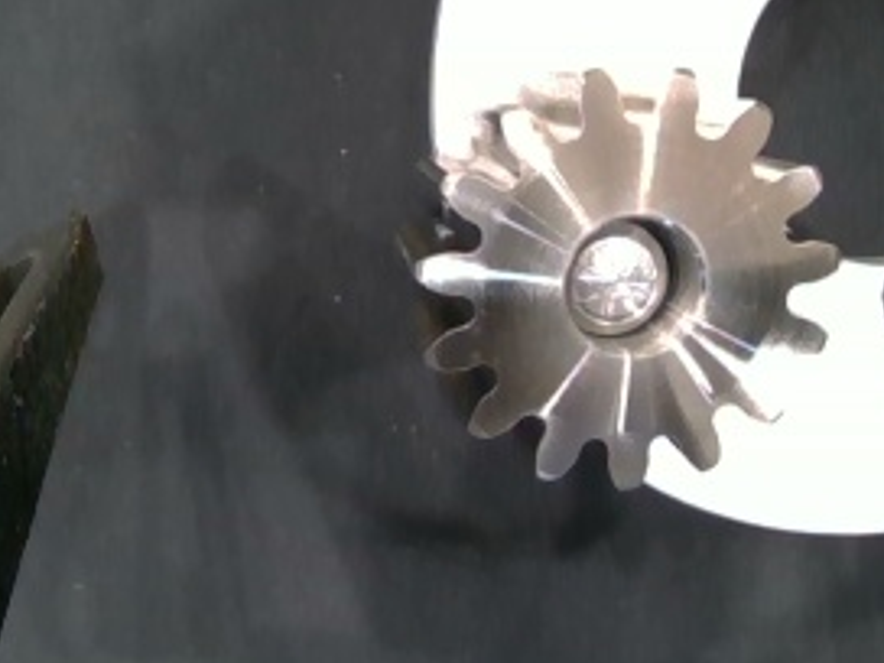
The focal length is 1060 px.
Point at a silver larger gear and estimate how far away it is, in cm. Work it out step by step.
Pixel: (625, 277)
Opposite edges: (420, 279), (807, 279)
Size in pixels = 807 - 420 = 387 px
Physical size ≈ 4.4 cm
Distance from the camera = focal length * physical size / size in pixels = 1060 * 4.4 / 387 = 12.1 cm
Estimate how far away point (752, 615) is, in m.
0.175
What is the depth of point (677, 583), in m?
0.173
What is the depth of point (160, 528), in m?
0.163
